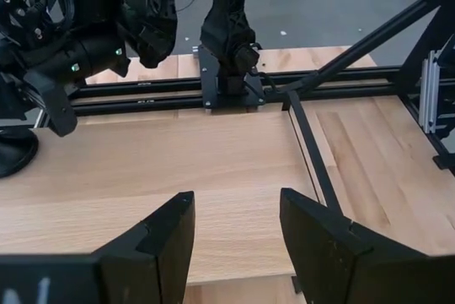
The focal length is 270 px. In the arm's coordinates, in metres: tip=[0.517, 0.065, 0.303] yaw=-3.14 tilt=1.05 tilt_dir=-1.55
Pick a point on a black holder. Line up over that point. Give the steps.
Black holder: at (8, 149)
Where the gripper would land: (234, 297)
Offset right in the image: about -0.247 m
Offset up in the image: about 0.144 m
Image right, in the arm's axes = (cos(yaw), sin(yaw)) = (cos(-3.14), sin(-3.14)) = (-1.000, -0.002)
Image up, in the arm's axes = (-sin(yaw), cos(yaw)) = (0.002, -1.000)
Move = offset right * image right + offset up * image up = -0.247 * (-1.000, -0.002) + 0.144 * (0.002, -1.000) = (0.247, -0.144) m
New position = tip + move = (0.517, 0.065) + (0.247, -0.144) = (0.764, -0.079) m
Length of the move = sqrt(0.247^2 + (-0.144)^2) = 0.286 m
Lined up before moving (within 0.02 m)? 0.286 >= 0.02, so no
